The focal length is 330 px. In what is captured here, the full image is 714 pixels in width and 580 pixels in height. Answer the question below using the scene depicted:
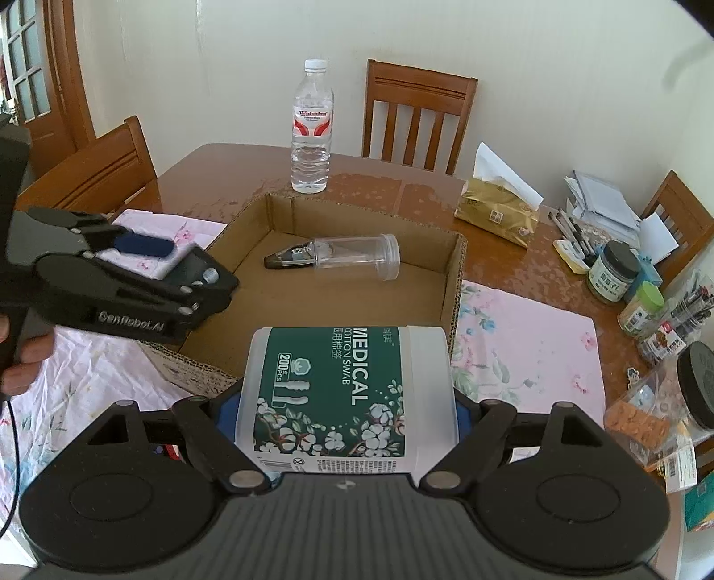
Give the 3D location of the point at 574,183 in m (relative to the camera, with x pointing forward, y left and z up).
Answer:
(0.948, -0.839, 0.449)

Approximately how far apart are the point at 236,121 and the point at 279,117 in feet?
0.72

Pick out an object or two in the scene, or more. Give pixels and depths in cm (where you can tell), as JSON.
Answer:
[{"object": "cardboard box", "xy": [451, 261]}, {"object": "desk", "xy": [214, 169], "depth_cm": 58.2}]

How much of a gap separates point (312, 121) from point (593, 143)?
1170 millimetres

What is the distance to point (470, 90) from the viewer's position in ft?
2.98

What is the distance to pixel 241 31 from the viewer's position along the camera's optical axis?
0.94 meters

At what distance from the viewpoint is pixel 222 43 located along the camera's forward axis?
3.224 ft

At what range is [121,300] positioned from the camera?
0.12m

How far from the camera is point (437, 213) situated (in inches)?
20.15

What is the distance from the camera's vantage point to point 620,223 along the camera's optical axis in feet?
2.63

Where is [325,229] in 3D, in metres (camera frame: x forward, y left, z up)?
(0.410, 0.025, 0.096)

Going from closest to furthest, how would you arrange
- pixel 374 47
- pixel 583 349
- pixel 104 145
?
pixel 583 349
pixel 104 145
pixel 374 47

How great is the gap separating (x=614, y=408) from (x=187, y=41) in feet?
5.79

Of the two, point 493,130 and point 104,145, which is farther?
point 493,130

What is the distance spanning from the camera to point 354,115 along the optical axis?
1.14 meters

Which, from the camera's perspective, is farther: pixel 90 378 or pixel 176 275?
pixel 90 378

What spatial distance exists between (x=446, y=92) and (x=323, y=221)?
0.91 meters

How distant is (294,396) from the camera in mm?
107
